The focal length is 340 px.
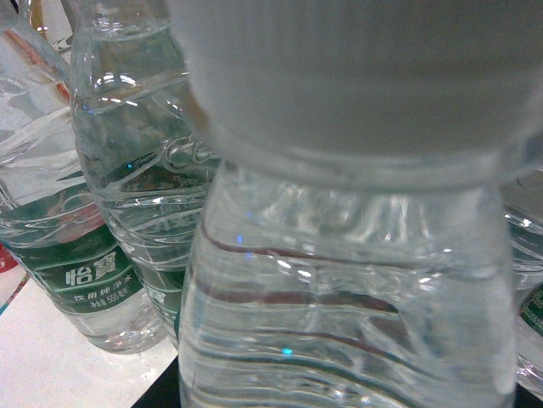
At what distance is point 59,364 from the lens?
0.748ft

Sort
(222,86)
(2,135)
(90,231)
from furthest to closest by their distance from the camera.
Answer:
1. (222,86)
2. (90,231)
3. (2,135)

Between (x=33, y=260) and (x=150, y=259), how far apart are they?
6.3cm

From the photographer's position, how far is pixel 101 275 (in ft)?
0.559

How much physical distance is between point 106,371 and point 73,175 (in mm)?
151

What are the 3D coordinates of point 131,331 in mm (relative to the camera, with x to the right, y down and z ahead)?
(-92, 76, 212)

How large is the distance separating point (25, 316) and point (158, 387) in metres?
0.244

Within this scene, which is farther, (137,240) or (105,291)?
(105,291)

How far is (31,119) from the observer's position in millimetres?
124

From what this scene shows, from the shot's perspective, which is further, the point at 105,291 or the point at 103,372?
the point at 103,372

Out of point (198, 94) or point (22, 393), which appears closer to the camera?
point (198, 94)

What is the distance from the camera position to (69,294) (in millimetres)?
171

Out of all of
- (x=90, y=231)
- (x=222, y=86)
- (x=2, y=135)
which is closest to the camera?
(x=2, y=135)

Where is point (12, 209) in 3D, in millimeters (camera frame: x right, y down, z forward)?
(-110, -1, 139)

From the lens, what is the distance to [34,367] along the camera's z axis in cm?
22.7

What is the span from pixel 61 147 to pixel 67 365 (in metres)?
0.171

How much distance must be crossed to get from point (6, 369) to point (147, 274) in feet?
0.567

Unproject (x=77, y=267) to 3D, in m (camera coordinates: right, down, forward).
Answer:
(-0.096, 0.027, 0.161)

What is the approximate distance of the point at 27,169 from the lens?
0.132m

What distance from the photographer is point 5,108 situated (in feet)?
0.397

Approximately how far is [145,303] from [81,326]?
0.131 ft

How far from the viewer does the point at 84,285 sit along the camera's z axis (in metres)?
0.169

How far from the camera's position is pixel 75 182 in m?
0.139
